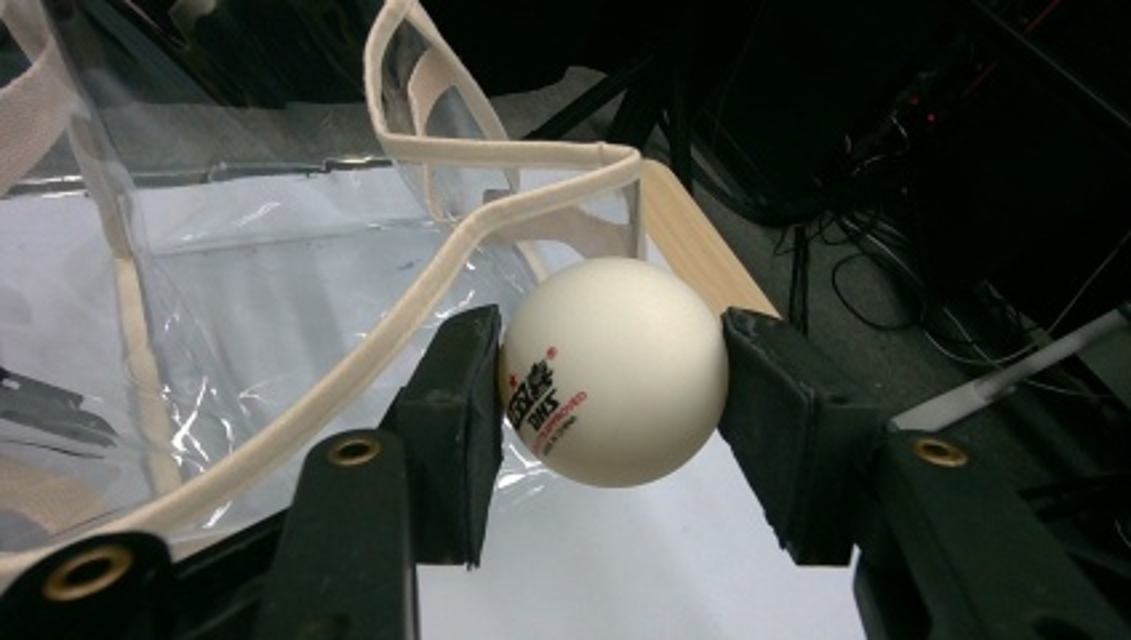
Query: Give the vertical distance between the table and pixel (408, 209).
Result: Roughly 17 millimetres
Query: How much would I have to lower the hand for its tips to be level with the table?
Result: Roughly 223 millimetres
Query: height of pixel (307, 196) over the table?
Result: Roughly 17 millimetres
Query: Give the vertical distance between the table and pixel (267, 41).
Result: Roughly 141 millimetres
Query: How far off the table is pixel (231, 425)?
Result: Roughly 0 millimetres
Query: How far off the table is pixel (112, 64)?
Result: Roughly 154 millimetres
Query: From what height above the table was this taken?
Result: Roughly 306 millimetres
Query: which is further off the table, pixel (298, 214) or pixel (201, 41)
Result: Pixel (201, 41)
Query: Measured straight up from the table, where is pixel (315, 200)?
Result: Roughly 16 millimetres
